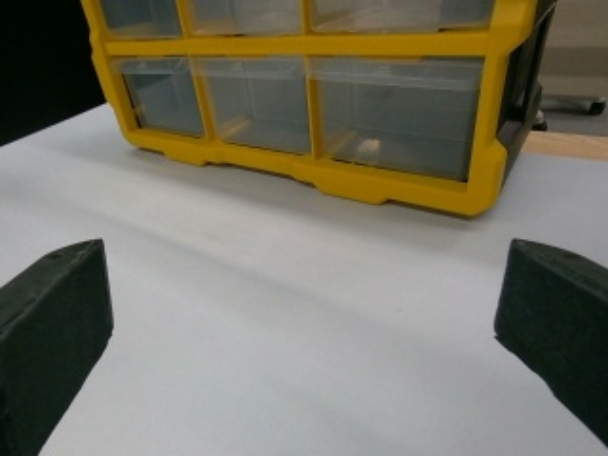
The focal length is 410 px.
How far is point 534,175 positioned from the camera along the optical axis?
333 millimetres

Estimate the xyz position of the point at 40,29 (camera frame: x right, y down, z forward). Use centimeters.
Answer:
(-84.2, -63.8, 124.0)

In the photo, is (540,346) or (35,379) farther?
(540,346)

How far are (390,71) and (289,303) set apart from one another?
156 millimetres

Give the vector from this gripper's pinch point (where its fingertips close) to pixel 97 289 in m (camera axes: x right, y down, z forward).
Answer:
(-0.042, 0.007, -0.029)

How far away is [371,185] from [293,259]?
8.4cm

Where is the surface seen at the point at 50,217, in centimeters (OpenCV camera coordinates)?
(-23.4, -1.0, 35.9)

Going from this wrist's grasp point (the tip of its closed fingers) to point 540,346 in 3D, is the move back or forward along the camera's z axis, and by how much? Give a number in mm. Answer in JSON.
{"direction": "back", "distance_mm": 25}

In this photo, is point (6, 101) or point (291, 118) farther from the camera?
point (6, 101)

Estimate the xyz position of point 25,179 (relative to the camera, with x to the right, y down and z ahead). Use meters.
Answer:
(-0.317, -0.055, 0.441)

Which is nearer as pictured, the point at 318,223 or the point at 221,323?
the point at 221,323

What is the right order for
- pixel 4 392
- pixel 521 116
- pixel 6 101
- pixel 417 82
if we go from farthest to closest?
pixel 6 101
pixel 521 116
pixel 417 82
pixel 4 392

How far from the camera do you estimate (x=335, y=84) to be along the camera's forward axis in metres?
0.30

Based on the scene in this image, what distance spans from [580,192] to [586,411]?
0.28 m

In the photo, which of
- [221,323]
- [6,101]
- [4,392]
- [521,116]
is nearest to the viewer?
[4,392]

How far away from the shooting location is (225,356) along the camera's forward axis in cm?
21.4

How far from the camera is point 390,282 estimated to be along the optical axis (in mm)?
250

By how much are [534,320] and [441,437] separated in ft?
0.35

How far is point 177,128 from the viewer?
0.42 metres

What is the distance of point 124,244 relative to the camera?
312 mm

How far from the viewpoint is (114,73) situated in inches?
16.44

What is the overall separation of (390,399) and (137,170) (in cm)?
34.9

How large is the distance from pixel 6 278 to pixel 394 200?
29.9 centimetres

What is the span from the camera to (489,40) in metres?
0.23

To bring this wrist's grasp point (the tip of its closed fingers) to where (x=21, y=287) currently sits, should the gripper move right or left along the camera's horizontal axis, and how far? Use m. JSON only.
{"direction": "left", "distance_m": 0.048}

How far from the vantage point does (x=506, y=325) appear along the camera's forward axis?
0.317ft

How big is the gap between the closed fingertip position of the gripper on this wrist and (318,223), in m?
0.20
